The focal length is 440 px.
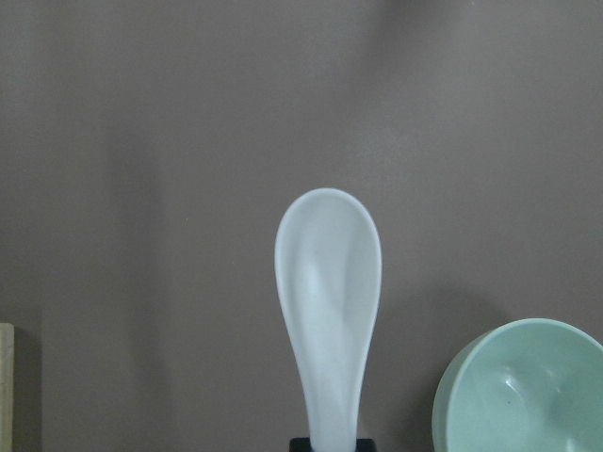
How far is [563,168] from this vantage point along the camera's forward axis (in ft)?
1.213

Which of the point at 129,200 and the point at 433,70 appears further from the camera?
the point at 433,70

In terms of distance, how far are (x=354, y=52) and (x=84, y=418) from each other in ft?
1.053

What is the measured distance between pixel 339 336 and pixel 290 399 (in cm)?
14.3

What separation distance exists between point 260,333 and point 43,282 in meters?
0.136

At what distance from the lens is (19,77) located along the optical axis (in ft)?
0.965

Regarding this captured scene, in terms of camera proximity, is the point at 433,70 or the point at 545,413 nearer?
the point at 545,413

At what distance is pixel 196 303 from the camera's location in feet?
0.920

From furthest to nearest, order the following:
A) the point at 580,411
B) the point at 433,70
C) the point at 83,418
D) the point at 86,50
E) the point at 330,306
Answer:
the point at 433,70 → the point at 86,50 → the point at 580,411 → the point at 83,418 → the point at 330,306

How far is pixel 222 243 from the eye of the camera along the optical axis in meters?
0.294

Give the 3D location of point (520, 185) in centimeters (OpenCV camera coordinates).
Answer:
(17.7, -3.5, 35.6)

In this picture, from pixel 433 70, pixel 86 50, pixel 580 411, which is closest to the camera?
pixel 580 411

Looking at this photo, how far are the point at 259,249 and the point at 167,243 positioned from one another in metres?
0.060

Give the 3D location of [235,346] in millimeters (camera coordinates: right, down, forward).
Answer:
(-42, 75, 279)

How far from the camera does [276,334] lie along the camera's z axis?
0.286 meters

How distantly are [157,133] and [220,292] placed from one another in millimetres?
119

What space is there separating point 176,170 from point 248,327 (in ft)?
0.382

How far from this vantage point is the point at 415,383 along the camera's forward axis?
296 mm

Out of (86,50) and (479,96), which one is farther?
(479,96)

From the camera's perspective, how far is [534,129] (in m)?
0.374

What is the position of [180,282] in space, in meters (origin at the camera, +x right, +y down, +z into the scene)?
(-0.078, 0.035, 0.282)

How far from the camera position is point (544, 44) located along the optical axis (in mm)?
402

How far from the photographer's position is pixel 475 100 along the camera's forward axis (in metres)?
0.368
